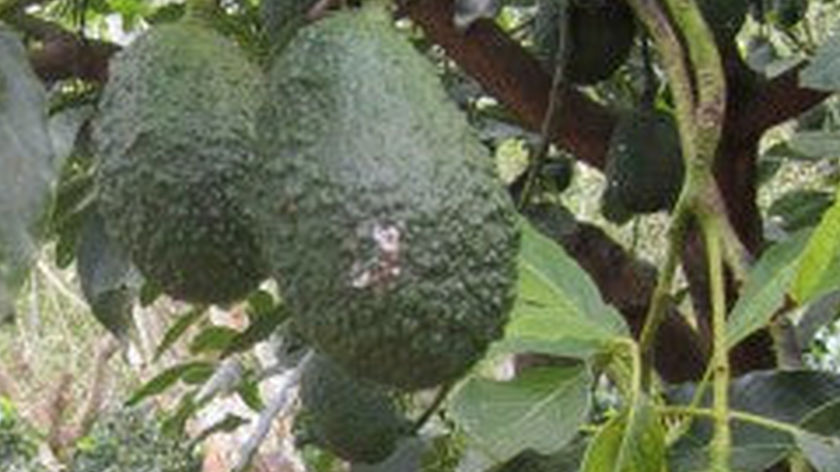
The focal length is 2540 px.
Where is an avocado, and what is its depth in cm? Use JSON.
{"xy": [383, 208], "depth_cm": 66.8}
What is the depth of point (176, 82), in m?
0.729
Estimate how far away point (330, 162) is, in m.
0.674
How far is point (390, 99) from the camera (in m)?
0.678
